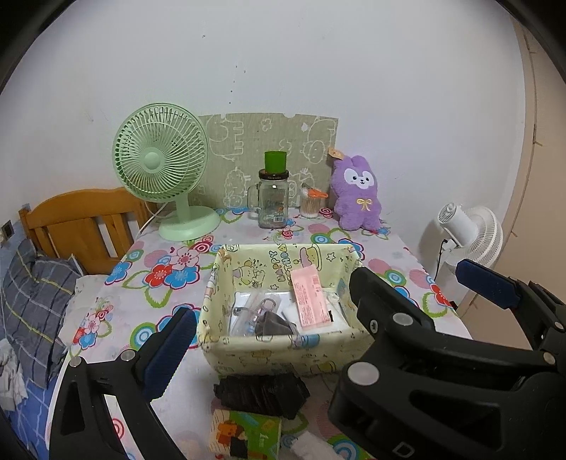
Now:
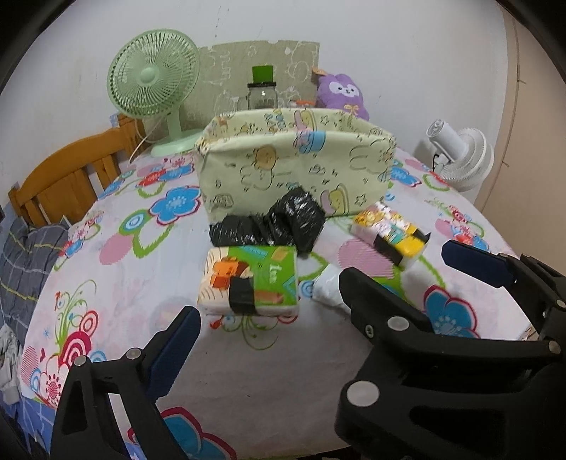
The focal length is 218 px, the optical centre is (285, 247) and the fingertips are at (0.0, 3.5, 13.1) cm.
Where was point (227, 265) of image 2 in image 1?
[228, 426]
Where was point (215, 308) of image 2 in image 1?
[220, 454]
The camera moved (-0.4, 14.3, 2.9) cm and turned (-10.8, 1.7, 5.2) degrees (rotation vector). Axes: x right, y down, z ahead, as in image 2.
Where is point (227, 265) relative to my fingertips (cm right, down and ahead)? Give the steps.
In image 1: (228, 426)
Lens distortion: too large to triangulate
Depth ≈ 16.4 cm
Right of the camera = (x - centre x) * depth / focal length = (227 - 285) * 16.4 / 218 = -4.4 cm
Down from the camera = (y - centre y) * depth / focal length = (265 - 247) * 16.4 / 218 = 1.4 cm
Offset = (right, down, depth) - fingertips = (-4.4, 1.4, 16.4) - (0.0, 3.5, 13.1) = (-4.4, -2.1, 3.3) cm
Is that point where the fingertips would close? no
